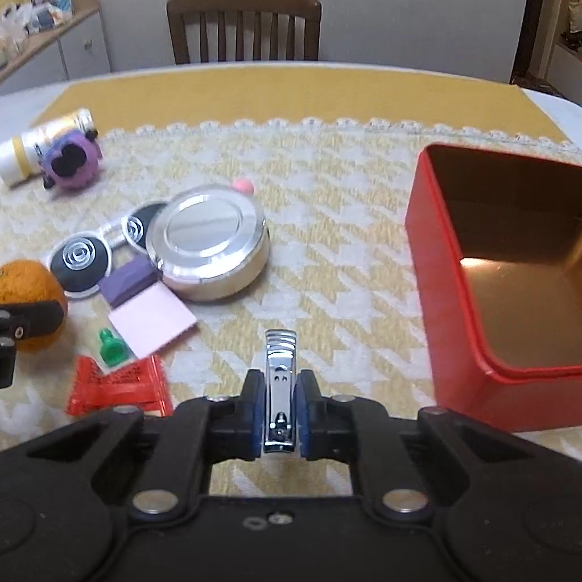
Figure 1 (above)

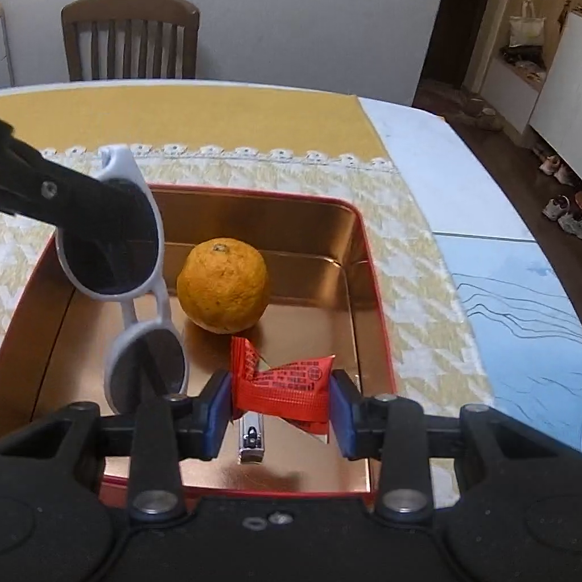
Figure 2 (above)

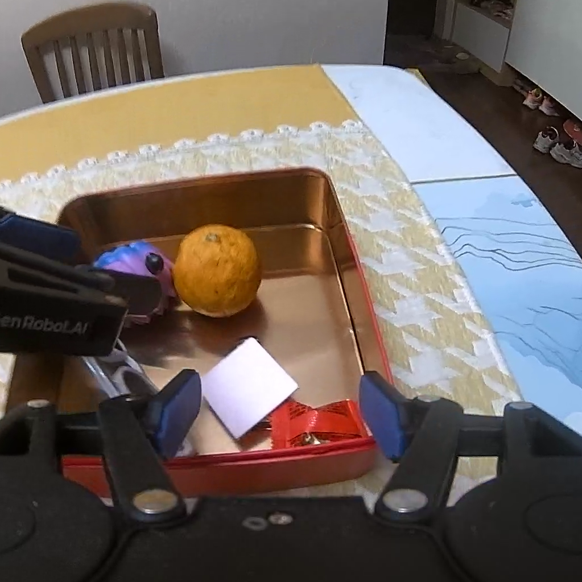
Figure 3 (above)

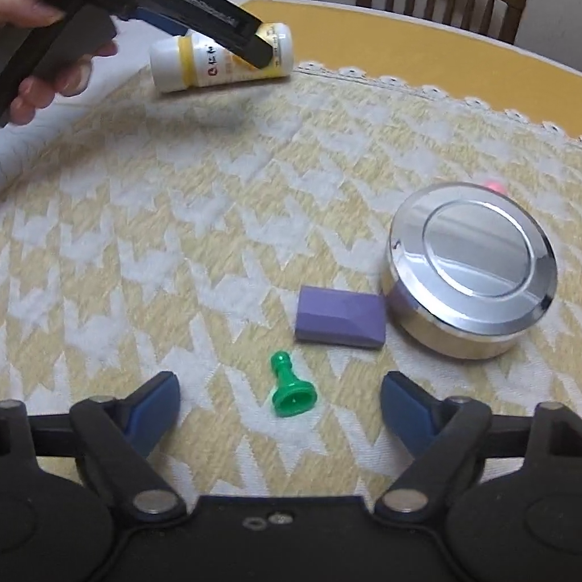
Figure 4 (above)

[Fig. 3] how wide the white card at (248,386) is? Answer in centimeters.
4.3 cm

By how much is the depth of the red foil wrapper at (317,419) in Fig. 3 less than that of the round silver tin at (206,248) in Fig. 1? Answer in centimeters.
5.4 cm

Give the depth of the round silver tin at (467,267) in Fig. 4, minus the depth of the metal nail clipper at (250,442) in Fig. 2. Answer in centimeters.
-4.3 cm

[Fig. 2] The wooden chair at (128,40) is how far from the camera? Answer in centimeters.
99.0 cm

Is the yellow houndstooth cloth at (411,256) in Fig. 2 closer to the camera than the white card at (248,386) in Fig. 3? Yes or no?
no

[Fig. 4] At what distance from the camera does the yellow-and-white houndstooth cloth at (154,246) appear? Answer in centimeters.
21.0 cm

